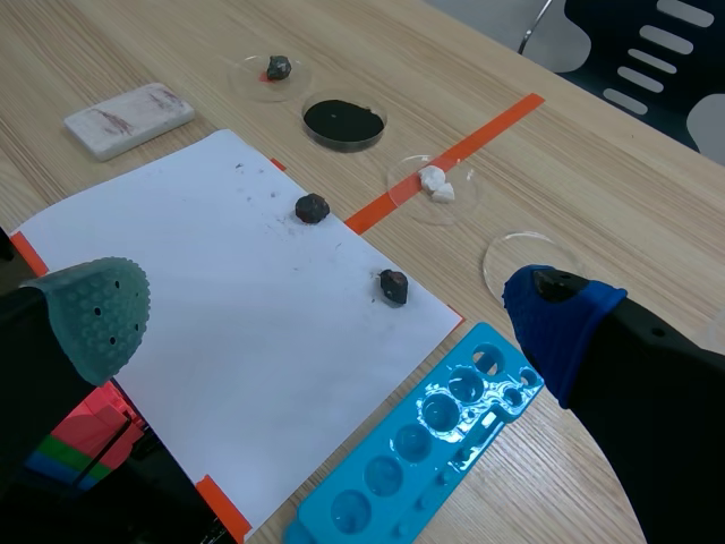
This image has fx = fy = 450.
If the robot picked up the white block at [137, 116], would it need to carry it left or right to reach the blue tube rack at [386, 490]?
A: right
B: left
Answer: A
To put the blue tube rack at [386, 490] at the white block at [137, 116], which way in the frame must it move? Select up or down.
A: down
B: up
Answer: B
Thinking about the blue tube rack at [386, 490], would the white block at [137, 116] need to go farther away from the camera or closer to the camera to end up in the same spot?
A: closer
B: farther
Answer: A
